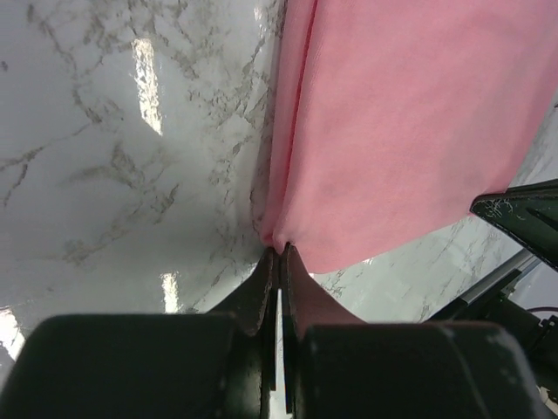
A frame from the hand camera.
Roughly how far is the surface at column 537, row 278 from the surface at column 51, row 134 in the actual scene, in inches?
34.6 inches
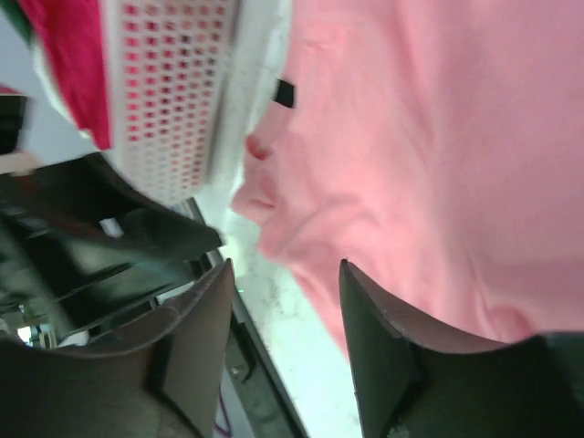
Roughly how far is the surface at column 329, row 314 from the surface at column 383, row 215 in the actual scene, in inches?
3.5 inches
